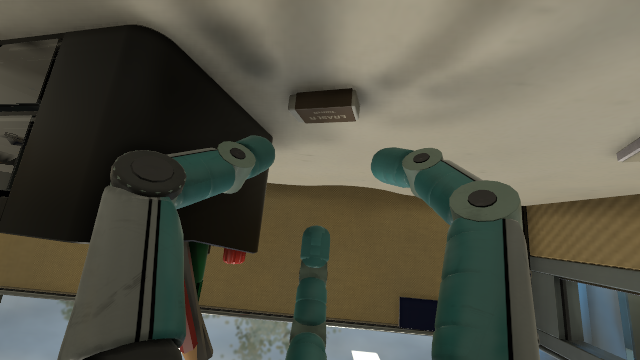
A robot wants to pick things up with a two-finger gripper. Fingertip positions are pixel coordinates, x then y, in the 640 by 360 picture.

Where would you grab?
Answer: [[255, 103], [402, 101]]

